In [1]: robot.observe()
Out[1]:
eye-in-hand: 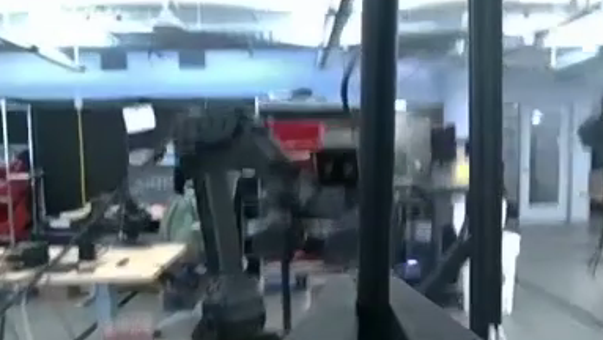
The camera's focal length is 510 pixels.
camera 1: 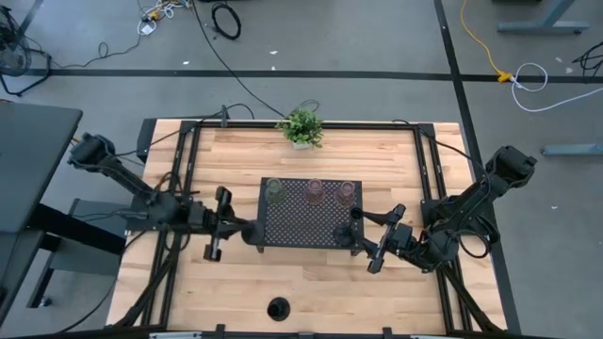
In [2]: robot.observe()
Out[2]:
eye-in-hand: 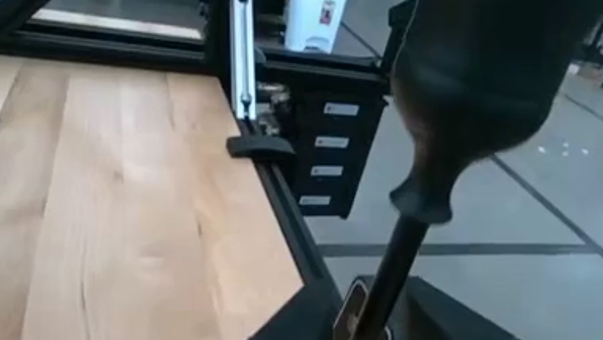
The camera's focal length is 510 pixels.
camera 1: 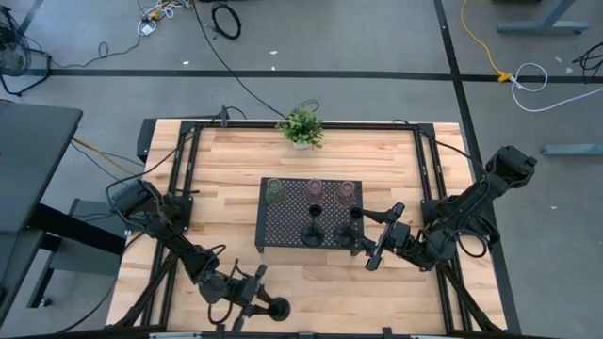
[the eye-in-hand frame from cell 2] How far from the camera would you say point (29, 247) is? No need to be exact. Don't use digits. thirty centimetres
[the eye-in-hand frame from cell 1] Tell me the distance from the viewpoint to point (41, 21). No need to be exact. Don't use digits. five hundred three centimetres
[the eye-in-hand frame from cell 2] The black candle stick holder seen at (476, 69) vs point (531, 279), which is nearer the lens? the black candle stick holder seen at (476, 69)
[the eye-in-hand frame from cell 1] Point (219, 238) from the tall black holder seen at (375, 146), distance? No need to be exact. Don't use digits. sixty-two centimetres
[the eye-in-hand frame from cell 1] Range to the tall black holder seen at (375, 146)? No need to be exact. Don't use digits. nine centimetres
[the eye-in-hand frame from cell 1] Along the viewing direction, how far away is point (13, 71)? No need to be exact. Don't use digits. five hundred twenty-four centimetres
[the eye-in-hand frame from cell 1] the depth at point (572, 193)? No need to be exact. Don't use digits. four hundred sixty-five centimetres
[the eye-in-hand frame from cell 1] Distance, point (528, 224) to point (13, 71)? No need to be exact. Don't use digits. five hundred nineteen centimetres
